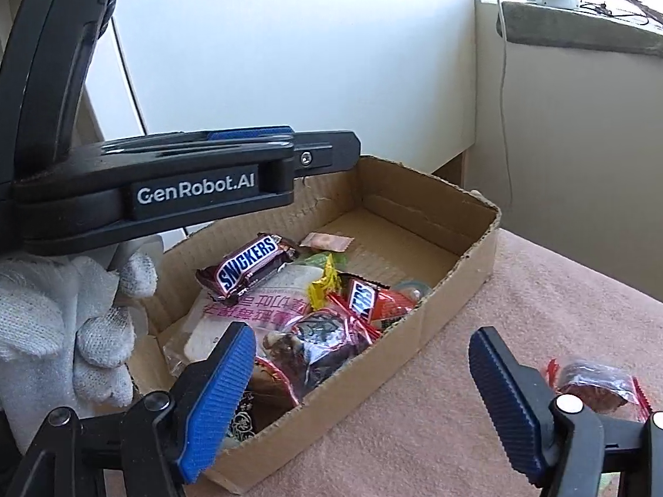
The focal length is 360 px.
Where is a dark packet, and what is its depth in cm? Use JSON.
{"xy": [257, 261], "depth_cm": 24.1}
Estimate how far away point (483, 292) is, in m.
0.27
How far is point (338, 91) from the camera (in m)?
0.44
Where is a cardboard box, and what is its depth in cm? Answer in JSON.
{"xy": [410, 224], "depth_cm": 33.0}
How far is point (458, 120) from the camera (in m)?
0.68
